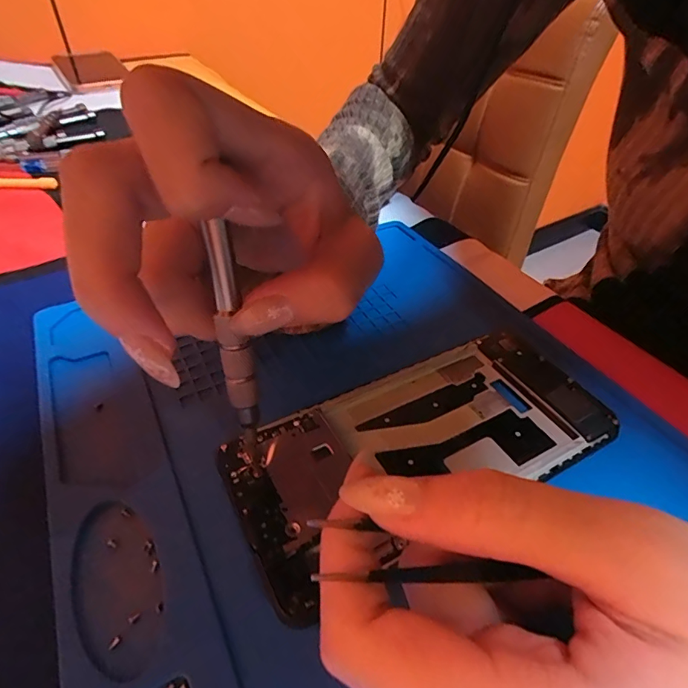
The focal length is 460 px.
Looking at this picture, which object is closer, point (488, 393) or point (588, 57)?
point (488, 393)

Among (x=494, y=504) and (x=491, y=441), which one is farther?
(x=491, y=441)

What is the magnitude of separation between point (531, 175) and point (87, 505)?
76.6cm

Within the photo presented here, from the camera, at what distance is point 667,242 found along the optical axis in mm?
243

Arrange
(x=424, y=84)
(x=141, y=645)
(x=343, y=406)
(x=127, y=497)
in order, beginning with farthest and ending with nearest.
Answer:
(x=424, y=84), (x=343, y=406), (x=127, y=497), (x=141, y=645)

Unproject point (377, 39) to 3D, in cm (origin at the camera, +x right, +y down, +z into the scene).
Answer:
(6.9, -62.3, 93.2)

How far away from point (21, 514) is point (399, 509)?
0.461 feet

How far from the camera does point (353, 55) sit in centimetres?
93.1

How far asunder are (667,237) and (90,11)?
0.723 meters

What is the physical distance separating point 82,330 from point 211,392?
0.271 ft

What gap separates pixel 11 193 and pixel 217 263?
31.8 cm

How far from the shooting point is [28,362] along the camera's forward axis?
212 millimetres

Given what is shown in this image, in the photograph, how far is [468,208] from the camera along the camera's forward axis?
87.9 cm

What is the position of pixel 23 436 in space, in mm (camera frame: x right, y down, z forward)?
(-129, 37, 183)

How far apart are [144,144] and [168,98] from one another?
11 millimetres

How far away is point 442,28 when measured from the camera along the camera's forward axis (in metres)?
0.290

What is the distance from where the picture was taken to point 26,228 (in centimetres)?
30.7

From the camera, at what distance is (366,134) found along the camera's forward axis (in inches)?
11.15

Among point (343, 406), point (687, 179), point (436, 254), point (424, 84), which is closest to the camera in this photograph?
point (343, 406)

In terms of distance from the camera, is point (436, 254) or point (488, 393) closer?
point (488, 393)

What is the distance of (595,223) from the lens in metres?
1.794

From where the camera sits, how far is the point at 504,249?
0.822 metres

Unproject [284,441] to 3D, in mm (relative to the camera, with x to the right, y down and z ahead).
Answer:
(-23, 37, 175)
